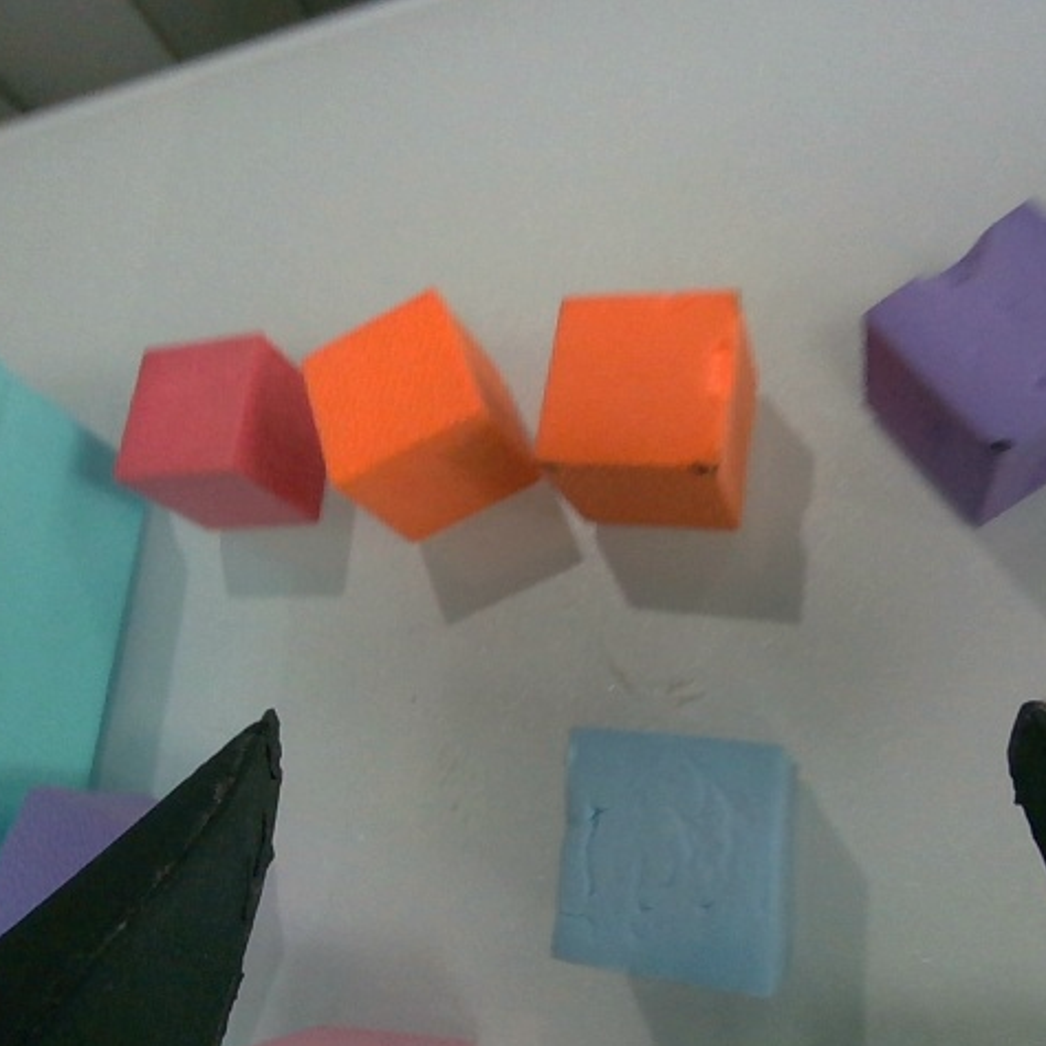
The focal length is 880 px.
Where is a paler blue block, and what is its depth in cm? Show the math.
Position in the image: (674, 868)
Edges: (668, 979), (688, 738)
Size in pixels = √((688 - 668)² + (979 - 738)²) = 242 px
Actual size ≈ 6.0 cm
Distance = focal length · actual size / size in pixels = 880 · 6.0 / 242 = 21.8 cm
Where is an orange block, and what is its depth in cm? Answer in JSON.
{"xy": [426, 443], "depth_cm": 30.1}
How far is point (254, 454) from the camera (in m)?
0.339
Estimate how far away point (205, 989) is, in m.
0.082
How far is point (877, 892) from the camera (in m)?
0.265
